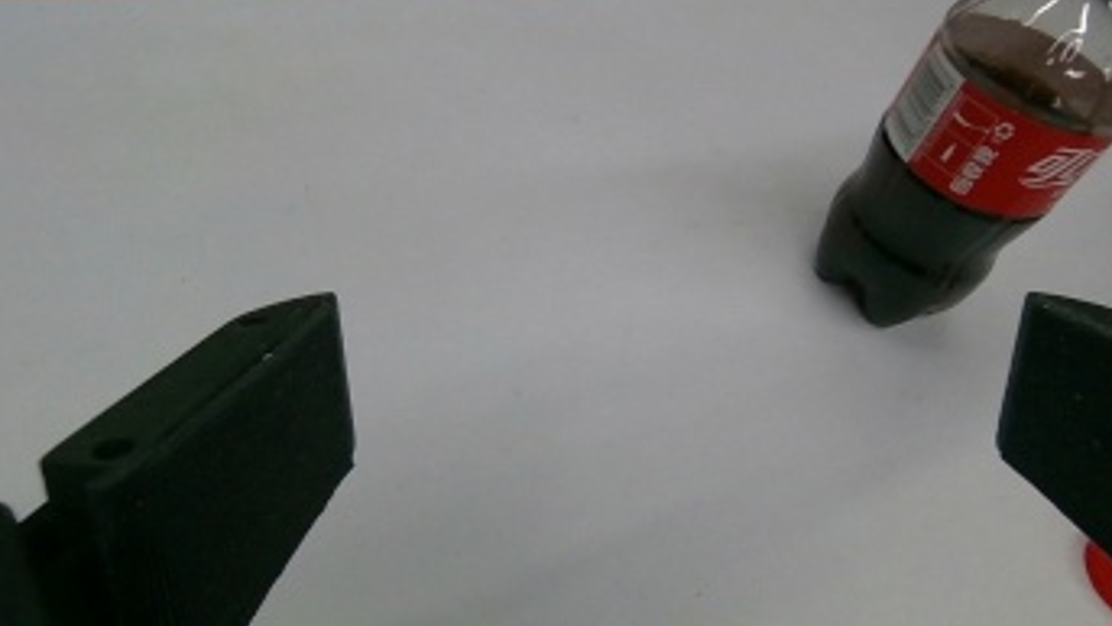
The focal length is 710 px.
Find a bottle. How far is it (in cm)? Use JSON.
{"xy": [980, 154], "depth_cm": 20.4}
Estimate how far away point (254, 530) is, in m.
0.074
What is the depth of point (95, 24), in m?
0.276
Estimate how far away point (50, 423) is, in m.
0.182
